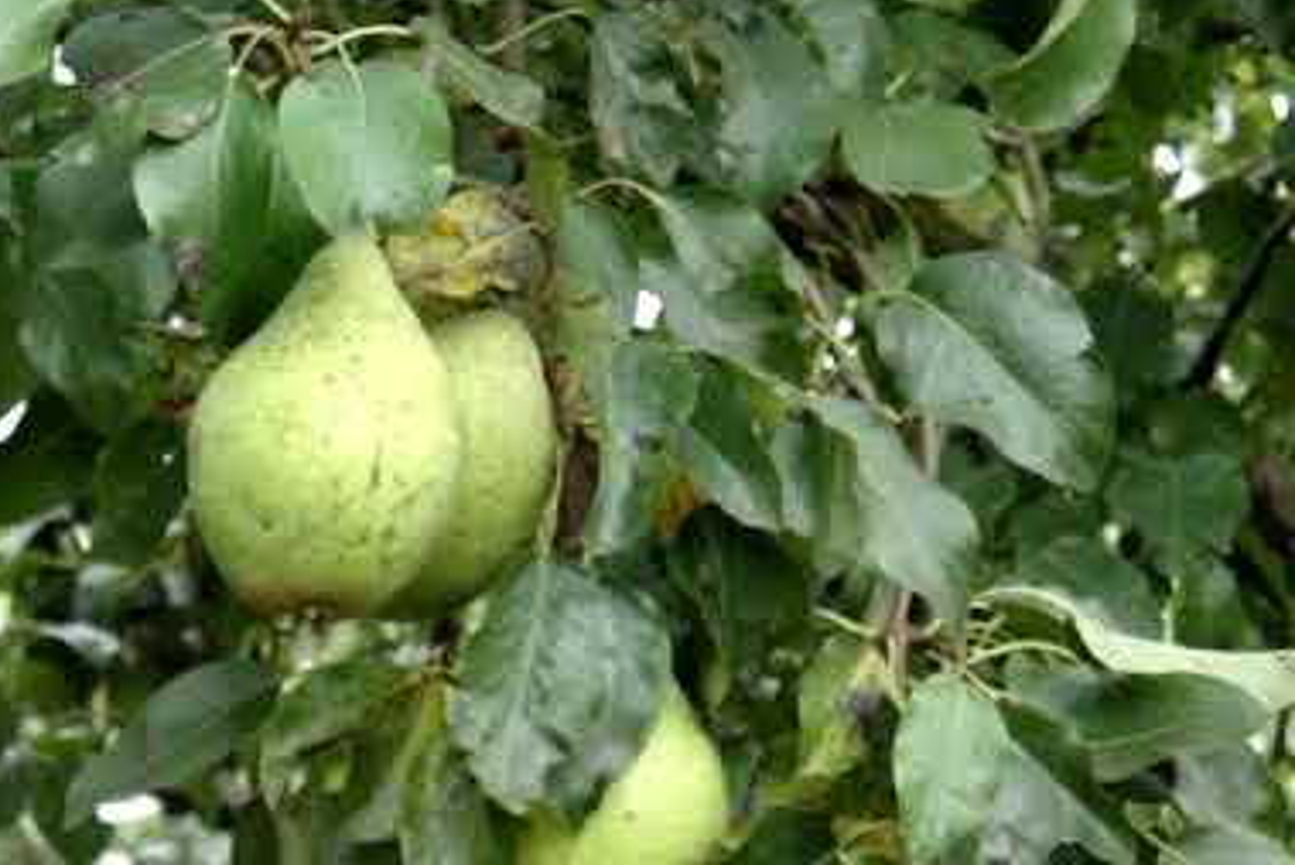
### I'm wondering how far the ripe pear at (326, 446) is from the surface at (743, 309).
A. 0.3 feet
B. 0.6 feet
B. 0.6 feet

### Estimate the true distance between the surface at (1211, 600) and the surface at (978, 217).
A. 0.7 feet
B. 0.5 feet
B. 0.5 feet

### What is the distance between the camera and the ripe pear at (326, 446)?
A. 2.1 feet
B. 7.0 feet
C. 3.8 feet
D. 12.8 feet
C. 3.8 feet

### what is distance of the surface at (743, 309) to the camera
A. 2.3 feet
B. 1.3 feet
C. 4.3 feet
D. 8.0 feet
C. 4.3 feet

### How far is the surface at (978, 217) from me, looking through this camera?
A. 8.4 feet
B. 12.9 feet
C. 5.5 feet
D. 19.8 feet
C. 5.5 feet

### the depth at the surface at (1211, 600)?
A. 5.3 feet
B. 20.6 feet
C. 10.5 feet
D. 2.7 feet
A. 5.3 feet

